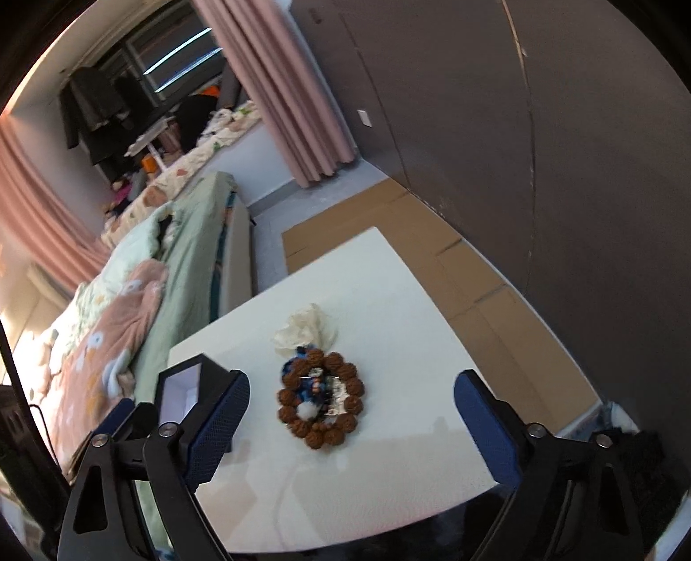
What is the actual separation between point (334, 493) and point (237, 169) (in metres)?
1.78

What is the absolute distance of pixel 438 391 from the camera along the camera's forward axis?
21.7 centimetres

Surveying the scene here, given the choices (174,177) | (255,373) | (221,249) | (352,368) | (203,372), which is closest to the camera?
(352,368)

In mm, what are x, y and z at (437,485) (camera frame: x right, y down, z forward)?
(73, 161, 162)

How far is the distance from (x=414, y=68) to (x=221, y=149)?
131.8 cm

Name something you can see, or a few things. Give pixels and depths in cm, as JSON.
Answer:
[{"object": "table", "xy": [390, 304], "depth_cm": 30.5}]

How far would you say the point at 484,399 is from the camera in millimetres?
79

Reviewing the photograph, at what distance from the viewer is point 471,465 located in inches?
6.37

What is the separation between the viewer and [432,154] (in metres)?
0.80

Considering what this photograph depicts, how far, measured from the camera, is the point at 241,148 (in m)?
1.48

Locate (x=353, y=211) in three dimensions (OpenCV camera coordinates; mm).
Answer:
(40, -342, 1319)

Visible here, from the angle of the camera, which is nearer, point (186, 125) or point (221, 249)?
point (221, 249)

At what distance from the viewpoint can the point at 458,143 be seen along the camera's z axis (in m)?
0.62

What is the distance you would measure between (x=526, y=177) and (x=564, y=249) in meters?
0.17

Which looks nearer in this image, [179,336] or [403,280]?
[403,280]

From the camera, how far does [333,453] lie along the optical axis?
8.59 inches

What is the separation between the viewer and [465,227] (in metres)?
0.86

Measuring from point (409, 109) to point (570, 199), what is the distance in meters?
0.61
